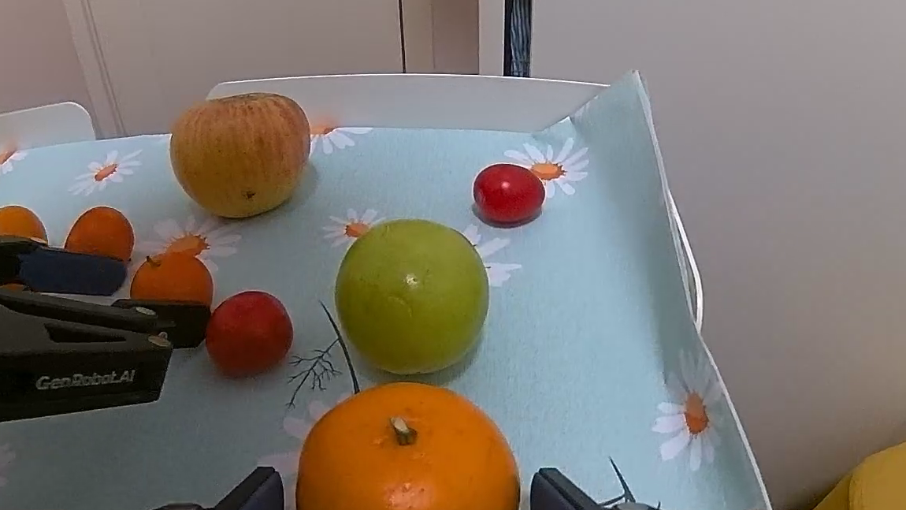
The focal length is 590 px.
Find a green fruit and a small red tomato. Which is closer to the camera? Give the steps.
Green fruit: at (410, 290), depth ≈ 19.0 cm
Small red tomato: at (247, 329), depth ≈ 21.1 cm
Depths: 19.0 < 21.1
Answer: green fruit
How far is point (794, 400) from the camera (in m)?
0.595
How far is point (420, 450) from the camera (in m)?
0.126
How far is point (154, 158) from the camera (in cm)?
36.0
